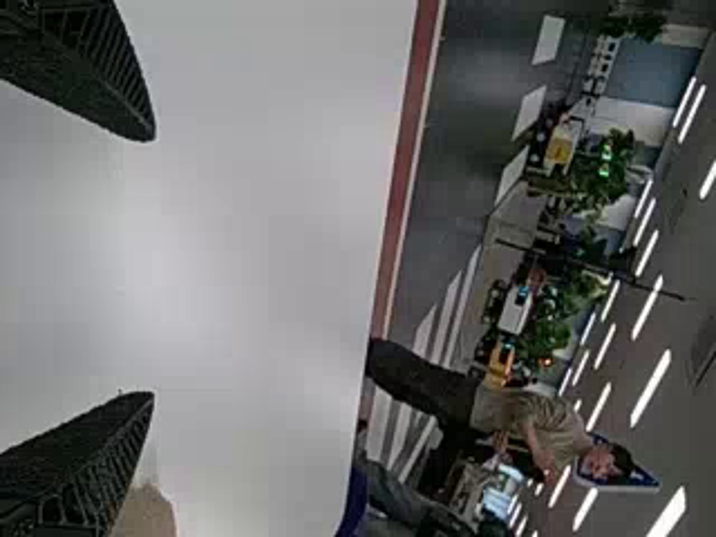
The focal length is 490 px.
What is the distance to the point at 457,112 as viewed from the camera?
3.751m

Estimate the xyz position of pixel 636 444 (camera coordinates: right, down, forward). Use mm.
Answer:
(3471, 2194, 6065)

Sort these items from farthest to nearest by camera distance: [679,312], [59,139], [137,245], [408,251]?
[679,312] → [408,251] → [137,245] → [59,139]

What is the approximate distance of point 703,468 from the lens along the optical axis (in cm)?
416.4

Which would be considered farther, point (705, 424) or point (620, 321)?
point (620, 321)

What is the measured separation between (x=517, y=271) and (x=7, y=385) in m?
8.978

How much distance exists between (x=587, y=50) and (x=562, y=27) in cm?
273.9

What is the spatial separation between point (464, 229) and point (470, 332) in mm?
2747

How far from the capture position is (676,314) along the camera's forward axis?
616.6 cm

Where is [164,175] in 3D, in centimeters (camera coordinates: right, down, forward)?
(-11.0, -5.3, 27.2)

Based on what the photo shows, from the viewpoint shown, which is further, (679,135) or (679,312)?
(679,135)

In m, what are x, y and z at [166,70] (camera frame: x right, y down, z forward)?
(-0.100, -0.104, 0.250)

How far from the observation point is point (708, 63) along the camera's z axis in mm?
8497

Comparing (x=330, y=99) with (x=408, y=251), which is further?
(x=408, y=251)

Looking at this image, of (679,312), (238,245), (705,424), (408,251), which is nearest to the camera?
(238,245)

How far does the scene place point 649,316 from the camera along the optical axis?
285.79 inches

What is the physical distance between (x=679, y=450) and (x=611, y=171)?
4.836 metres

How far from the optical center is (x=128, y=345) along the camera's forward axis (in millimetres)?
290

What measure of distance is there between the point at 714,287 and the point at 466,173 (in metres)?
3.135

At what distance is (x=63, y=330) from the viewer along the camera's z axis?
24.6 cm

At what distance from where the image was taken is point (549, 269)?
8805 millimetres

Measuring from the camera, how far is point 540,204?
8558mm

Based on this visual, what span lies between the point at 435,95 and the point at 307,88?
10.152 feet
